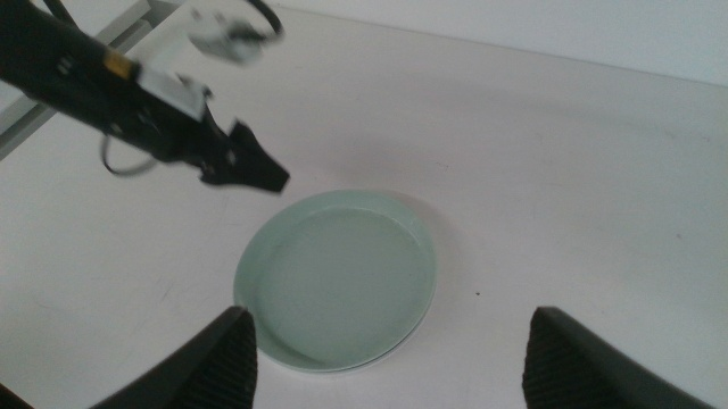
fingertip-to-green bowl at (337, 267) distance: 36.6 cm.
